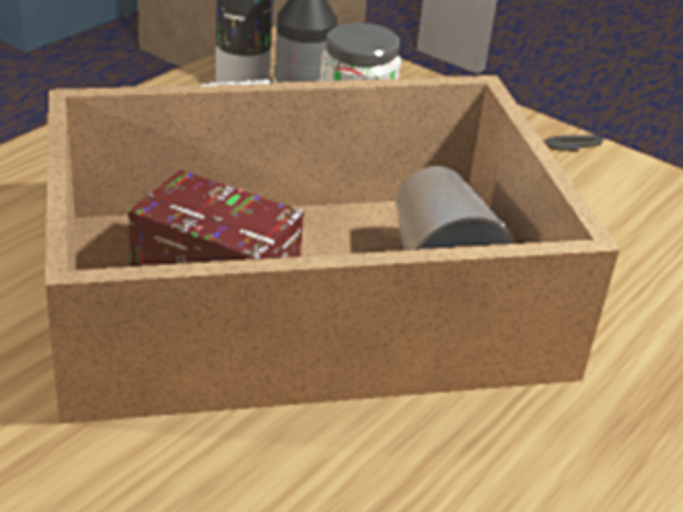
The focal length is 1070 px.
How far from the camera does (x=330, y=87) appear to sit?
899 mm

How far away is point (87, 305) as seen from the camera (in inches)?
26.39

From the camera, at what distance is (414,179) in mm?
883

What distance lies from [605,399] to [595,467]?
7.1 centimetres

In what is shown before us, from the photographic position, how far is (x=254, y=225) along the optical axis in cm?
81.8

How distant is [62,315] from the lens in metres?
0.67

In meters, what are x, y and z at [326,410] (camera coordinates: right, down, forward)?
(-0.011, 0.109, 0.758)

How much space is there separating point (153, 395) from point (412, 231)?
0.796 feet

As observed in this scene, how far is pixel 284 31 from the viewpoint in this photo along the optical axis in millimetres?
1053

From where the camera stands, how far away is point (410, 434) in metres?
0.74

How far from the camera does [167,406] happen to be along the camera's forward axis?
2.411ft

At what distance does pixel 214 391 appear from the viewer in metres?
0.74

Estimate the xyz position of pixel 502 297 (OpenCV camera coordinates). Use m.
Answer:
(0.110, 0.028, 0.739)

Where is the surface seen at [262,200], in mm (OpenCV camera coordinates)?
(-63, -44, 846)
